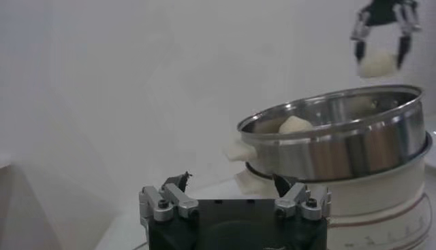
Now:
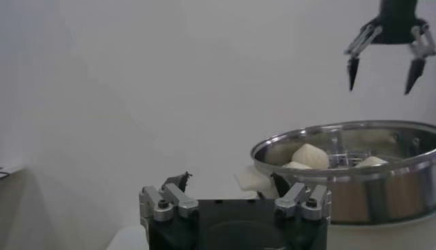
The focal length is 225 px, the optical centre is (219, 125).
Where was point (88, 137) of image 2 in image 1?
[75, 128]
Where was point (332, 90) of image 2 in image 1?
[316, 66]
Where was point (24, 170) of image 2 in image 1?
[10, 166]
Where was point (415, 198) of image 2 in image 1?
[391, 150]
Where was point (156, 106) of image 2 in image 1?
[142, 92]
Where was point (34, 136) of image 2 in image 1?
[17, 131]
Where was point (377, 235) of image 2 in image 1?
[358, 188]
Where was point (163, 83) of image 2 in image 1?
[147, 68]
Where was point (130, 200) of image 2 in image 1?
[123, 188]
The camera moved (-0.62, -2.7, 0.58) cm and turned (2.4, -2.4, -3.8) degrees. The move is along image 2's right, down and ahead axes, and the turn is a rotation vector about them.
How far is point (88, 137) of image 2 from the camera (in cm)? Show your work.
In image 1: (75, 128)
Lens distortion: small
Without the rotation = (75, 128) rotated by (-2.4, 2.4, 3.8) degrees = (88, 128)
Parallax in y = 128 − 137 = -9 px, too small to triangulate
Depth ≈ 65.0 cm
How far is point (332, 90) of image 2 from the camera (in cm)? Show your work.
In image 1: (316, 66)
Lens distortion: small
Without the rotation = (316, 66) rotated by (-2.4, 2.4, 3.8) degrees = (330, 82)
Parallax in y = 82 − 90 = -8 px, too small to triangulate
Depth ≈ 72.0 cm
